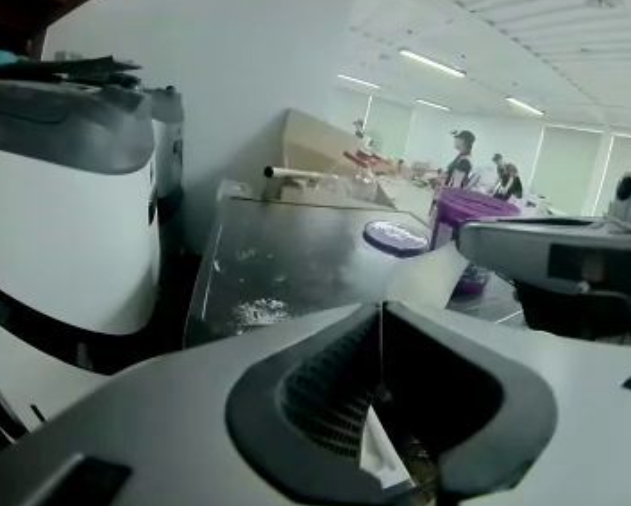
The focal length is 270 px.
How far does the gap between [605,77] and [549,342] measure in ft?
14.731

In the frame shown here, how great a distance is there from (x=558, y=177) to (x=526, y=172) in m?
0.683

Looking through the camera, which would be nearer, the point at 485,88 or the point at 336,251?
the point at 336,251

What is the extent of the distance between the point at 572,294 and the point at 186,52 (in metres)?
1.666

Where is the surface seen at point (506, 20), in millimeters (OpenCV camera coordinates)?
(1885, -2286, 1603)

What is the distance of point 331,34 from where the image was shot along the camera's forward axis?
4.128ft

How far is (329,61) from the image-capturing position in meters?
1.350

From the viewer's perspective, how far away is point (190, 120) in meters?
1.330

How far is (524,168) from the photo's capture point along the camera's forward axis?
13.936 ft

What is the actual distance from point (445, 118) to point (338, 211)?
18.031 feet

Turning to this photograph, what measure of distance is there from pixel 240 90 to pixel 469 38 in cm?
296.6

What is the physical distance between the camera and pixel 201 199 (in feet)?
5.126

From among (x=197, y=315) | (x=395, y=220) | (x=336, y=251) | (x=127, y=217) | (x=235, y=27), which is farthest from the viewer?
(x=235, y=27)

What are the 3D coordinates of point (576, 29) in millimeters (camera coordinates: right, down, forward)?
(2441, -1991, 1200)

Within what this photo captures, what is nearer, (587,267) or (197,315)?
(587,267)

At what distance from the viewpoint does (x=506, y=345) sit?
65 mm

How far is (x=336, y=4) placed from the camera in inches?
45.36

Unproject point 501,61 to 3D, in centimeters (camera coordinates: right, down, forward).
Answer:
(252.8, -255.7, 251.0)

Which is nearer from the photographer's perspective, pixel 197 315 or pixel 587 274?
pixel 587 274

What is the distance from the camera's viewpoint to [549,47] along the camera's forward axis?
5.638 ft

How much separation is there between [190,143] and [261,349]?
1.593 metres

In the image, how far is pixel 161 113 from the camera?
2.949ft

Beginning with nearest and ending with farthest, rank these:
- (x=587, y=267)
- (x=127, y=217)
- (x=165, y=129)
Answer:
(x=587, y=267) → (x=127, y=217) → (x=165, y=129)
